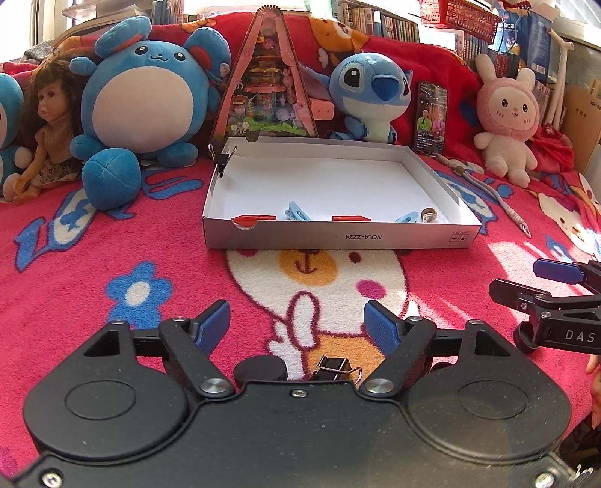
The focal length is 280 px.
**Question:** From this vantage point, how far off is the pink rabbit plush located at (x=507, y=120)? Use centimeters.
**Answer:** Its depth is about 45.5 cm.

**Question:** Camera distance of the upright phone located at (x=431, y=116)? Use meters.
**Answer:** Depth: 0.517 m.

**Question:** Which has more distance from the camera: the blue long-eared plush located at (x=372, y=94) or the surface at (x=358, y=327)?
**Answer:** The blue long-eared plush located at (x=372, y=94) is further away.

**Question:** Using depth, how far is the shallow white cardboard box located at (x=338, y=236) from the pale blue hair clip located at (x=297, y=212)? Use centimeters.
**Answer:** Around 5.6 cm, point to point.

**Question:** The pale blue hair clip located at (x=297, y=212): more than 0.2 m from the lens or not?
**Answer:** yes

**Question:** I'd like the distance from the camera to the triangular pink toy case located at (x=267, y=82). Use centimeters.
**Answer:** Looks like 38.3 cm.

